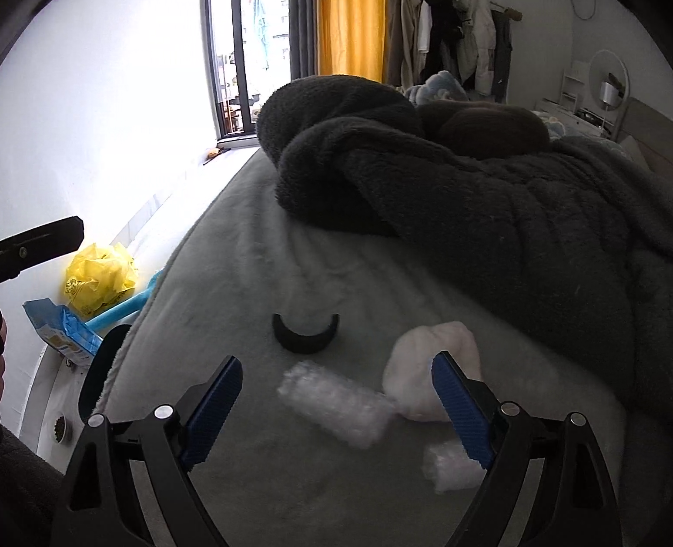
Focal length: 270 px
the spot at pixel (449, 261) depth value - 8.8 inches
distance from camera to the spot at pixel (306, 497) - 4.4 inches
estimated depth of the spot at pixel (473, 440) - 2.5 inches
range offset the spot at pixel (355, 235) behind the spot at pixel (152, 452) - 10.2 inches
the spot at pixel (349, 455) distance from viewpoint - 5.2 inches
